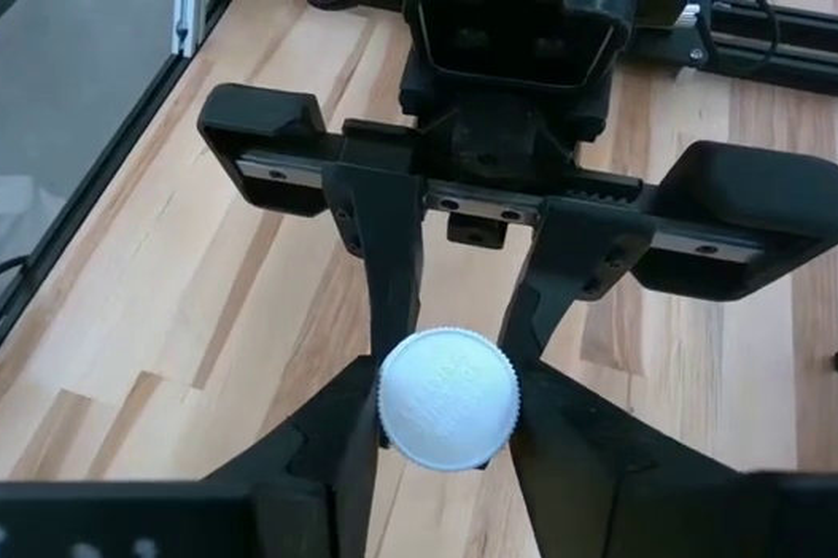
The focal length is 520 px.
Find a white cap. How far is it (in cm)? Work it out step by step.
Pixel: (449, 380)
Endpoints: (449, 328), (449, 471)
Size in the image = 471 - 328 = 143 px
True size ≈ 2.5 cm
Depth = focal length * true size / size in the image = 520 * 2.5 / 143 = 9.1 cm
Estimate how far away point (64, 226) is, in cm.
37.5
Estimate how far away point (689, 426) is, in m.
0.310
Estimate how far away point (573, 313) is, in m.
0.343
